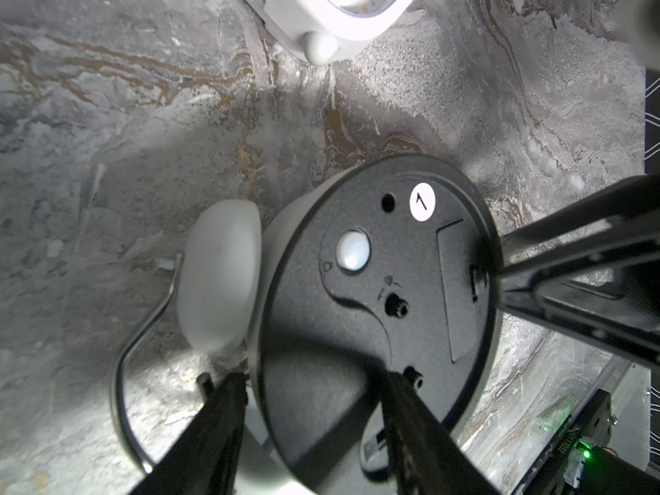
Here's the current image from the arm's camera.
The closed rectangular cover at (457, 291) from the surface at (139, 308), distance, in cm? approx. 12.6 centimetres
Of the closed rectangular cover at (457, 291) and the surface at (38, 207), which one is farther from the camera? the closed rectangular cover at (457, 291)
Checking: how far is the surface at (588, 397) from my camera right now, in cm? approx. 36.2 centimetres
Compute the depth of the surface at (102, 246) in camera coordinates. Use cm. approx. 9.4 centimetres
distance camera the surface at (139, 308)
Use cm. approx. 10.2 centimetres
